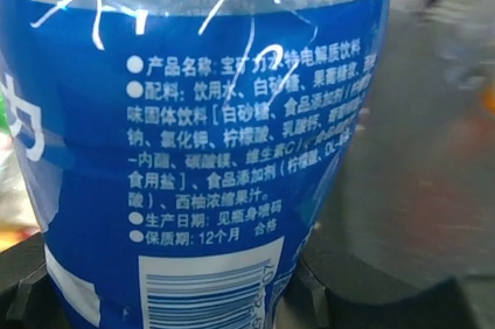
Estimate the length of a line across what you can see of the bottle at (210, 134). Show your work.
Physical size ≈ 5.0 cm
Endpoints: (12, 134), (350, 134)
Size in pixels = 350 − 12 = 338 px
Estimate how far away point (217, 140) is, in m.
0.057
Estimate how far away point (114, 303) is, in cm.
7.2
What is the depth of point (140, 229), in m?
0.063
